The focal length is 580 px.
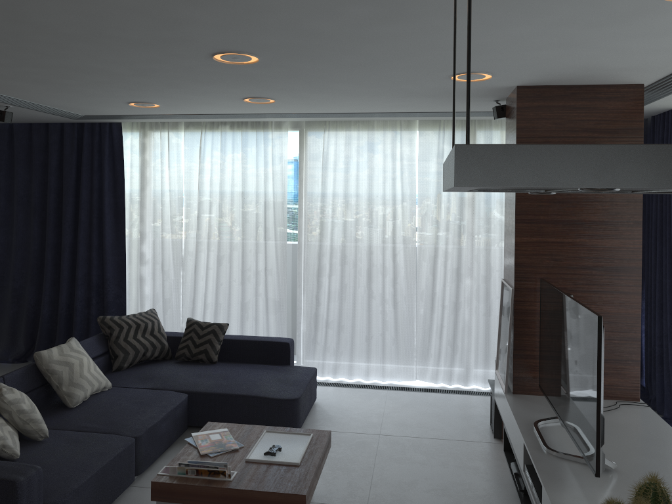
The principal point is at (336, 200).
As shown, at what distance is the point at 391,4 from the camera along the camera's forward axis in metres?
2.28

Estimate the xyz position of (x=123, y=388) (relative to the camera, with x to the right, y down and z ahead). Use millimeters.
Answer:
(-1637, 1449, 4471)

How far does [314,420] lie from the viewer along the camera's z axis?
15.3 ft

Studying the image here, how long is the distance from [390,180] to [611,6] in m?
3.49

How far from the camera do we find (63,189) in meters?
6.09

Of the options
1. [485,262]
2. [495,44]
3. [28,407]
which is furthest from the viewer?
[485,262]

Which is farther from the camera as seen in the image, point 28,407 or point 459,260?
point 459,260

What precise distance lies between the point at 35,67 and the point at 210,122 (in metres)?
2.55

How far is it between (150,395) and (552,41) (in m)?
3.60

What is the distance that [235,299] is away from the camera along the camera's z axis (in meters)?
5.95

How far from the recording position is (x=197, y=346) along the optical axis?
16.8 ft

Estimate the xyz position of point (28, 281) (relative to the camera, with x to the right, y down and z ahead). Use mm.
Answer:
(-3270, 861, 6165)

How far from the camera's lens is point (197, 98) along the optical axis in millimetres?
4514

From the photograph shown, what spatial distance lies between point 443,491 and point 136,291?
3868 millimetres

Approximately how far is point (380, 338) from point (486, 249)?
1338mm

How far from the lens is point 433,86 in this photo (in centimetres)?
390

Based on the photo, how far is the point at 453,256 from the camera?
18.4ft

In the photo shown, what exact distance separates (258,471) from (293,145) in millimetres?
3513

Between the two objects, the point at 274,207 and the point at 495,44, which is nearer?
the point at 495,44

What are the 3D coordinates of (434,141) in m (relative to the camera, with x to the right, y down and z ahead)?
(0.96, -0.57, 5.61)

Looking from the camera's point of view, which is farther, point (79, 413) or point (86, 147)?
point (86, 147)

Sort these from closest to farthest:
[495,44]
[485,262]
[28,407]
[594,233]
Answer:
[495,44]
[28,407]
[594,233]
[485,262]

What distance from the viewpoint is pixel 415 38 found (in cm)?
276
